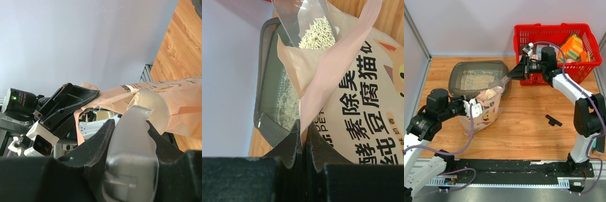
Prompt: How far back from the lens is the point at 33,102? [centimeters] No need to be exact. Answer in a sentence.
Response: The distance from the camera to the point at 33,102 comes out to 40 centimetres.

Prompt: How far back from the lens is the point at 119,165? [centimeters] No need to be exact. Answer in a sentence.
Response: The distance from the camera to the point at 119,165 comes out to 8 centimetres.

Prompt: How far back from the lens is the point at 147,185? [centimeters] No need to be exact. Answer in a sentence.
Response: The distance from the camera to the point at 147,185 comes out to 7 centimetres.

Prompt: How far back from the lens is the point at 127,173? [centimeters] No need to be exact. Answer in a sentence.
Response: The distance from the camera to the point at 127,173 comes out to 8 centimetres.

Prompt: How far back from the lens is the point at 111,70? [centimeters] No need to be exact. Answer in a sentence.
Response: The distance from the camera to the point at 111,70 comes out to 85 centimetres.

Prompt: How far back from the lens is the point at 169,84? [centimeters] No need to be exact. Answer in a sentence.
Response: The distance from the camera to the point at 169,84 comes out to 28 centimetres.

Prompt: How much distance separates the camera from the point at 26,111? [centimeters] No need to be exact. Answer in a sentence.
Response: From the viewpoint of this photo, the point at 26,111 is 39 centimetres away.

